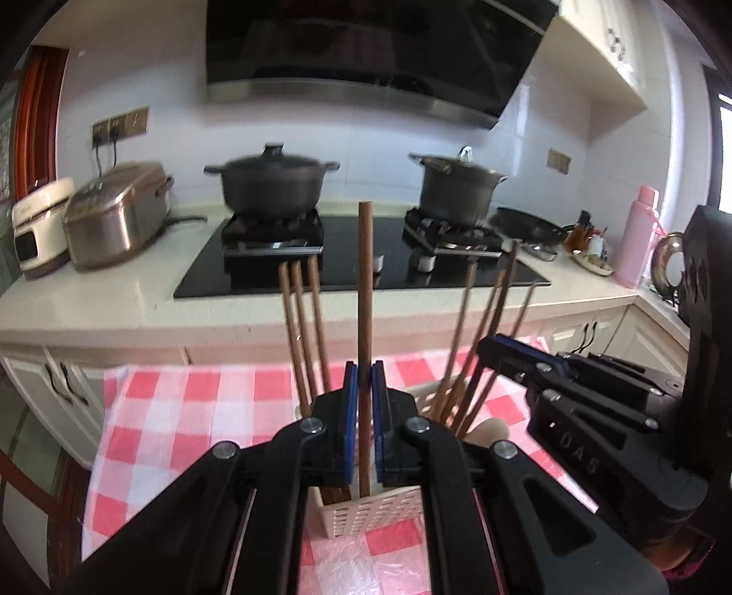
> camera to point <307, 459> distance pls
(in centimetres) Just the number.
7
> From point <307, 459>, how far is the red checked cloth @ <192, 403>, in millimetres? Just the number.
366
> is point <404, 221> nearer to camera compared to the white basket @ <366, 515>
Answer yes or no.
No.
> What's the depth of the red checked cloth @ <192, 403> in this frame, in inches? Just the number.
13
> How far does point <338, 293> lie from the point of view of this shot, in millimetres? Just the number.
445
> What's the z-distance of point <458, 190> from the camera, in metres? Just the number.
0.60
